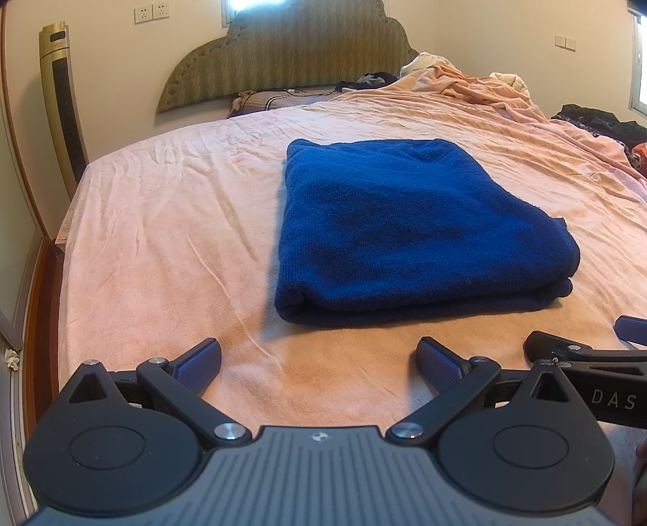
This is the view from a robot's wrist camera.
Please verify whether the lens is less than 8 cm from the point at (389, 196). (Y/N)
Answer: N
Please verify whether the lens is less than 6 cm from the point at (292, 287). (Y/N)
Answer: N
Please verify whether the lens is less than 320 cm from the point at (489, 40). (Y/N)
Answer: Y
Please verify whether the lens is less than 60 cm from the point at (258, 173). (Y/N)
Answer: Y
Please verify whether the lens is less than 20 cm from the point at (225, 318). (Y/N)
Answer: Y
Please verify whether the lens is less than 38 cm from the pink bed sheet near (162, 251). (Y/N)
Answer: Y
